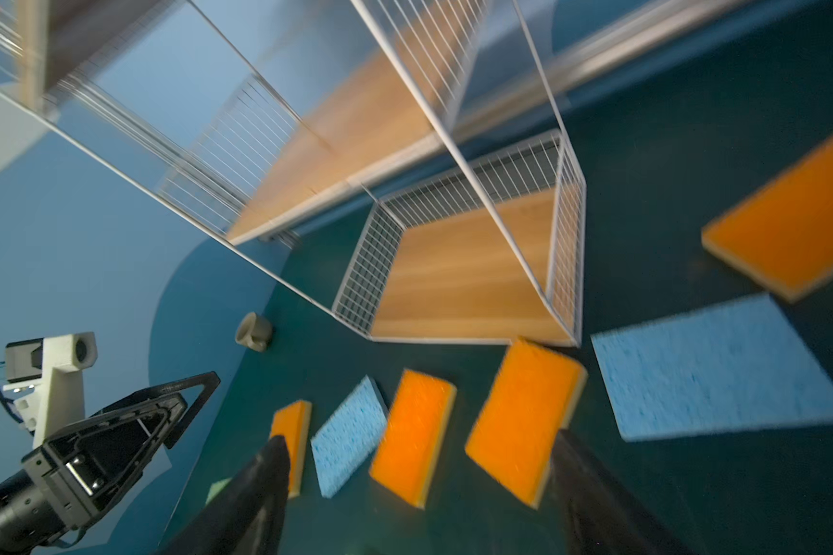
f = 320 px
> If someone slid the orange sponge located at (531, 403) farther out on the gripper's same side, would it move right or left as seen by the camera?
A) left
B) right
B) right
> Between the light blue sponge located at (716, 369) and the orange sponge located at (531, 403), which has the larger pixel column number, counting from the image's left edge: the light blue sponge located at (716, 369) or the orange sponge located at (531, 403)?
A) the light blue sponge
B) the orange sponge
A) the light blue sponge
